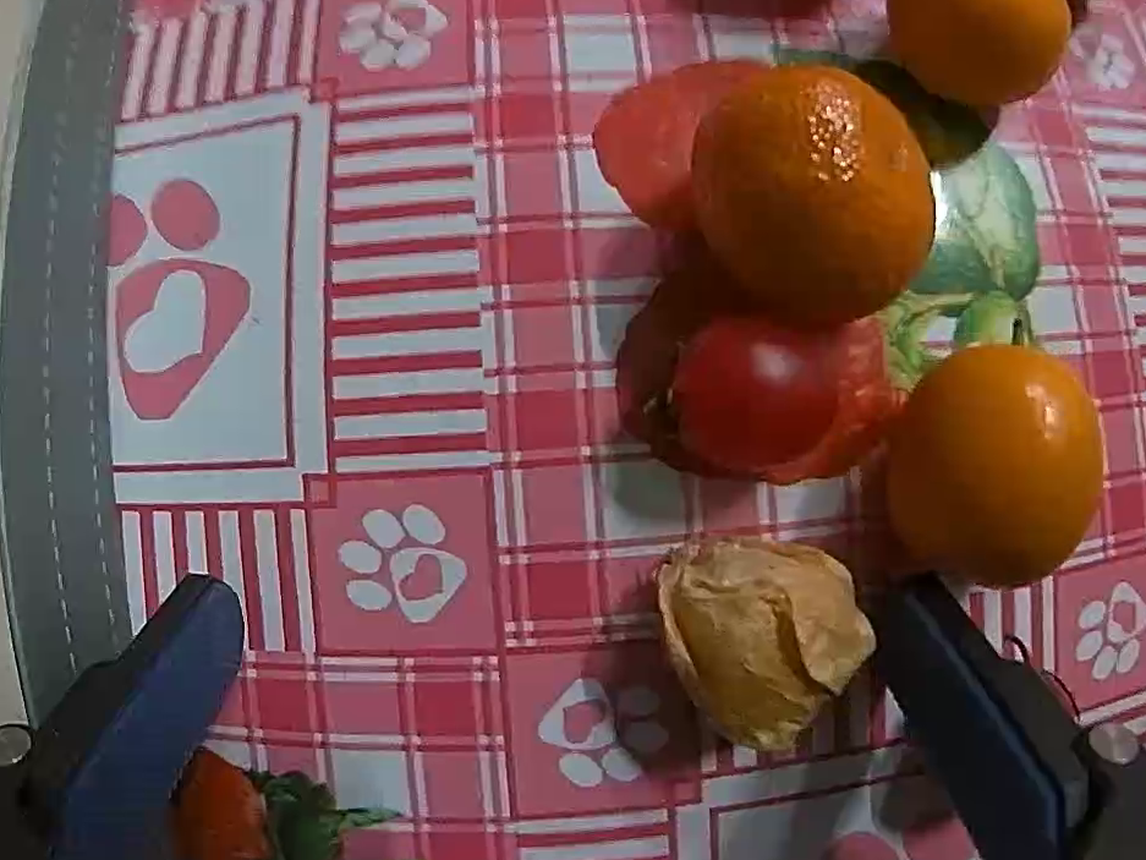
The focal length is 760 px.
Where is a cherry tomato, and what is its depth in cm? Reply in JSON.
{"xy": [755, 393], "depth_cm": 9.9}
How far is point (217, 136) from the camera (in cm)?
12.5
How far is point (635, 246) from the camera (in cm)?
12.1
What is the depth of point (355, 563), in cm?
11.1
